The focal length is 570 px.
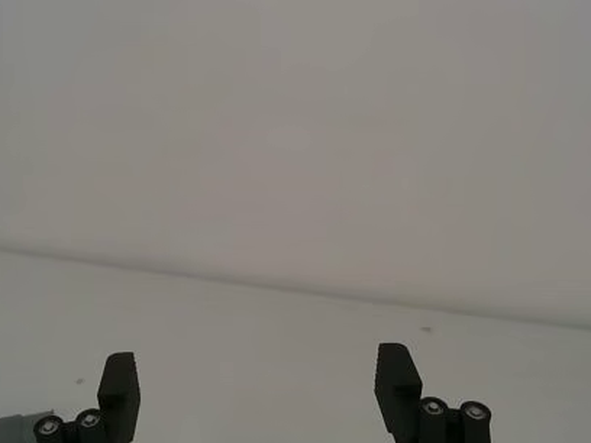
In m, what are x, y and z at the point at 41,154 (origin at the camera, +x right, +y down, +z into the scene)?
(-0.236, -0.063, 0.510)

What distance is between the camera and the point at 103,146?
498 mm

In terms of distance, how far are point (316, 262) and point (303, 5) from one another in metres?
0.223

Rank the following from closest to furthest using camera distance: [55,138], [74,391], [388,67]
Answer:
[74,391] < [388,67] < [55,138]

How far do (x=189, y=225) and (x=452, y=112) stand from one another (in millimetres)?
246

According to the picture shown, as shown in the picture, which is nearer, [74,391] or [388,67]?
[74,391]

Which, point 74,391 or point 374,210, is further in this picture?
point 374,210

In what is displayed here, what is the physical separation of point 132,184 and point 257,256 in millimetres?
133

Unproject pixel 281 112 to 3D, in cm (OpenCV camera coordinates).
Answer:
(-1.2, -8.7, 46.3)

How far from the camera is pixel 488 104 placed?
1.450ft

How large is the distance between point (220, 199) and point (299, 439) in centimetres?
23.6

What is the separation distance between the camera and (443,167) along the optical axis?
18.45 inches

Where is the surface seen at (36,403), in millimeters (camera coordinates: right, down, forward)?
(-169, 119, 351)

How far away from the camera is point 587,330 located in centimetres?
50.2

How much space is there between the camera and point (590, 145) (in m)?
0.447

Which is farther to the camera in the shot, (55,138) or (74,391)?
(55,138)

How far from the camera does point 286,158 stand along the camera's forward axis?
0.482m

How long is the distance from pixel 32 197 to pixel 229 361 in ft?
0.892

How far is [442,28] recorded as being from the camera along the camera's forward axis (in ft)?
1.376

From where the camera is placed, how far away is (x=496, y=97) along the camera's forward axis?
17.29 inches

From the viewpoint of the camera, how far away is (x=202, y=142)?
1.590ft

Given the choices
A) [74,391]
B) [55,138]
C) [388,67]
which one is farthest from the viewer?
[55,138]

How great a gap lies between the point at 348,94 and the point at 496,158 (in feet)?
0.410
